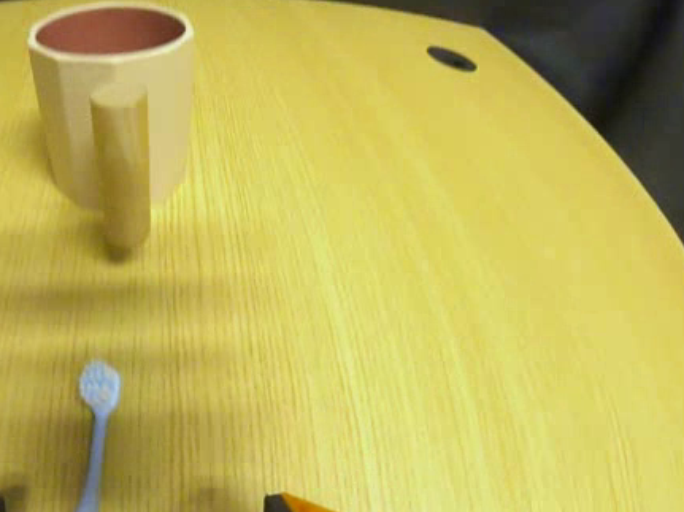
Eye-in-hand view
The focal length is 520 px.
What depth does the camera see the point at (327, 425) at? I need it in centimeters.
I'd say 19.8 centimeters.

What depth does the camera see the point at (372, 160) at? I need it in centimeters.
I'd say 32.5 centimeters.

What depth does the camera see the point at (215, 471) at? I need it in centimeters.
I'd say 17.2 centimeters.

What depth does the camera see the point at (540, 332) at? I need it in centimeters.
I'd say 26.9 centimeters.

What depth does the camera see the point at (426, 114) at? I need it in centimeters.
I'd say 38.8 centimeters.

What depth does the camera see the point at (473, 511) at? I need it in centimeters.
I'd say 19.2 centimeters.

